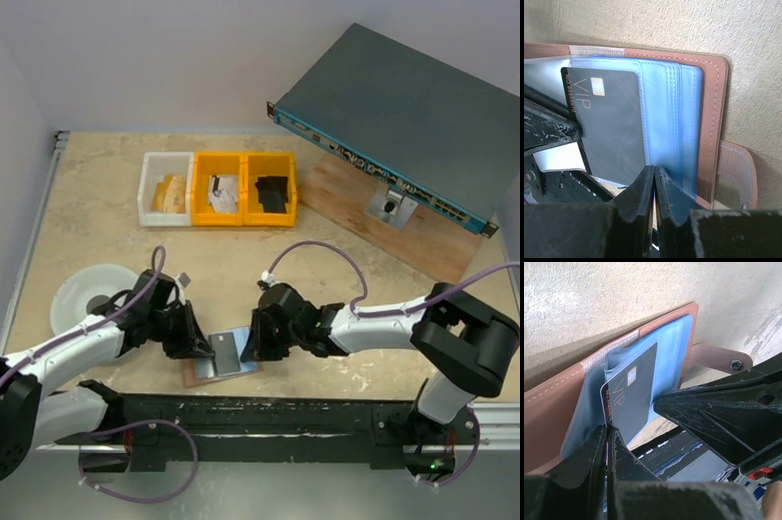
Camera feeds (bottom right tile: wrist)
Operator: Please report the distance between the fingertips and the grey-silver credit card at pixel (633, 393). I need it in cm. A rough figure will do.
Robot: about 3 centimeters
